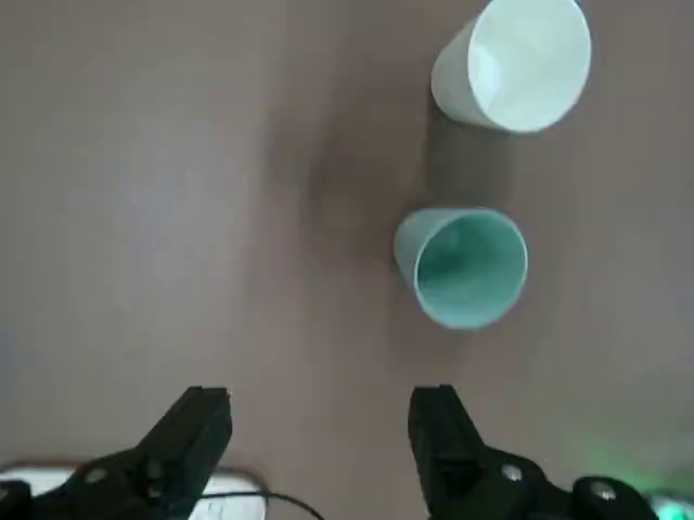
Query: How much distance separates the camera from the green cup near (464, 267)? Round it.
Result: about 32 cm
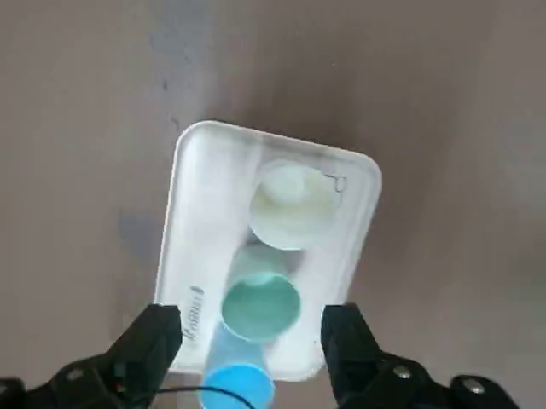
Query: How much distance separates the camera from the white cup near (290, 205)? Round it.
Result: about 34 cm
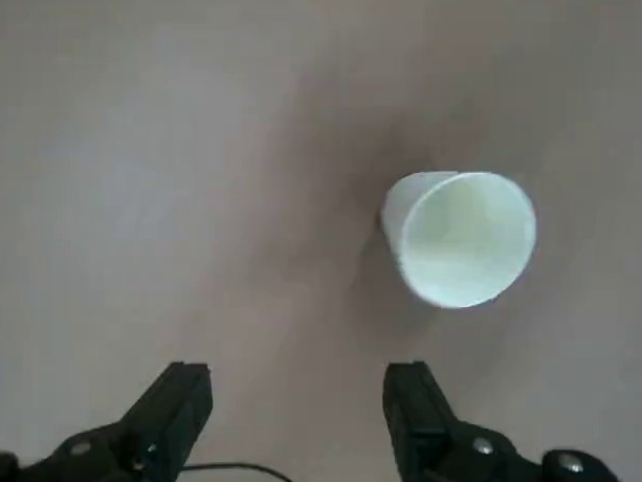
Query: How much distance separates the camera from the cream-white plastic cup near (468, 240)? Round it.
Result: about 28 cm
